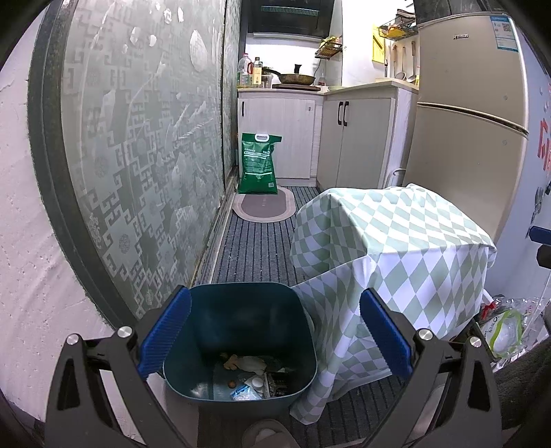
Which is closer: the spot at pixel <114, 287>, the spot at pixel <347, 97>? Tell me briefly.
The spot at pixel <114, 287>, I think.

distance camera the spot at pixel <435, 145>
Round it. Tell me briefly.
Depth: 43 centimeters.

The spot at pixel <246, 392> vs the spot at pixel <299, 378>: is the first one nearer the camera? True or false?
false

For the log: distance between the spot at pixel <114, 287> and the spot at pixel <246, 392>? Round it. Answer in a sentence.
They're about 39 centimeters apart.

